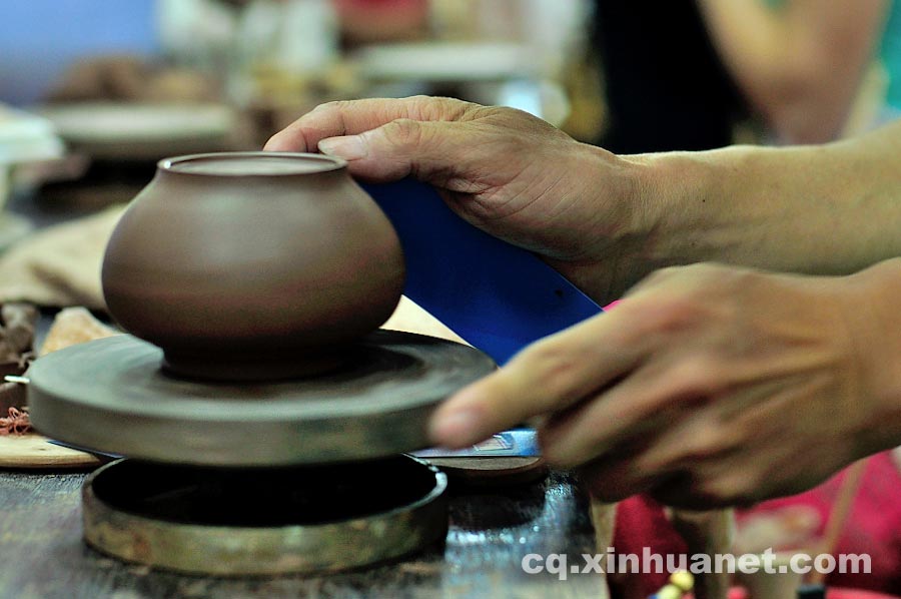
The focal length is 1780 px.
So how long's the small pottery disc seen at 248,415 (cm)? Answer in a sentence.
It measures roughly 17.1 cm.
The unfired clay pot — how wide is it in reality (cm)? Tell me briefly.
11.3 cm wide.
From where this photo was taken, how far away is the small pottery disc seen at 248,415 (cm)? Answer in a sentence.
The small pottery disc seen at 248,415 sits about 64.1 cm away.
